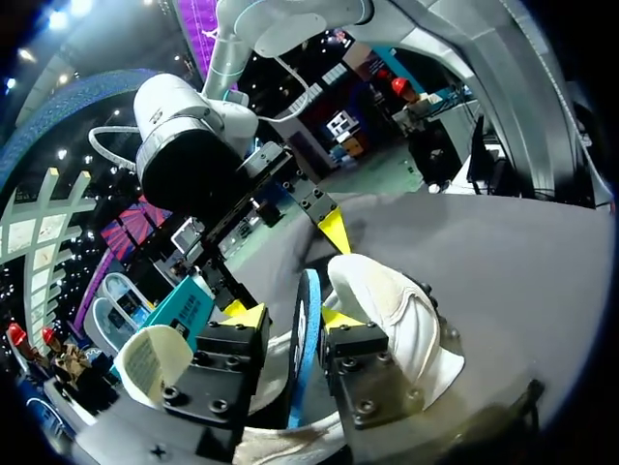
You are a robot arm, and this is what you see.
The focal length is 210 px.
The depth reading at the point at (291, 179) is 0.15 m.
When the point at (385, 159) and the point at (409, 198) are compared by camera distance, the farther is the point at (385, 159).
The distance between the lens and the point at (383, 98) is 3.84 m.
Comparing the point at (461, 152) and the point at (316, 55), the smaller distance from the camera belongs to the point at (461, 152).
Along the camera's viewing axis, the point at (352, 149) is 5.05 m out.
